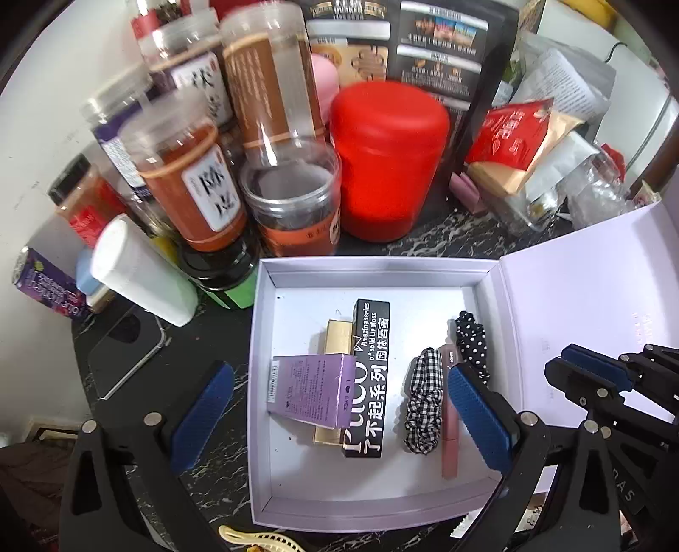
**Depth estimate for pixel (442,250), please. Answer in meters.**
~0.285 meters

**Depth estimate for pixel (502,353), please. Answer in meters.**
~0.203 meters

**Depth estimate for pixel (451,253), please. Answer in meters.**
~0.284 meters

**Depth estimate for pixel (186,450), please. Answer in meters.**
~0.061 meters

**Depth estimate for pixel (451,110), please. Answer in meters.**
~0.211 meters

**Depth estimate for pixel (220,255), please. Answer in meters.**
~0.194 meters

